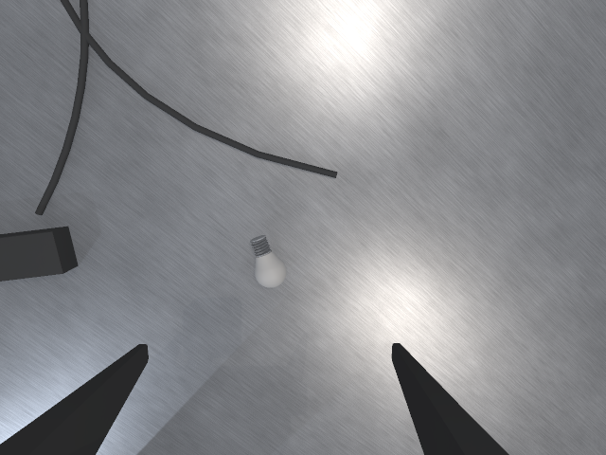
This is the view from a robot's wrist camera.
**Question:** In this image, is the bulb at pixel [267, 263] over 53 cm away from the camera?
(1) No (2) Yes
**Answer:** 1

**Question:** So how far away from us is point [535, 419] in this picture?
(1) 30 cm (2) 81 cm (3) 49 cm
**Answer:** 1

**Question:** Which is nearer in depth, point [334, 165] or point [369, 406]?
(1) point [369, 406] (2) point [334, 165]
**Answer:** 2

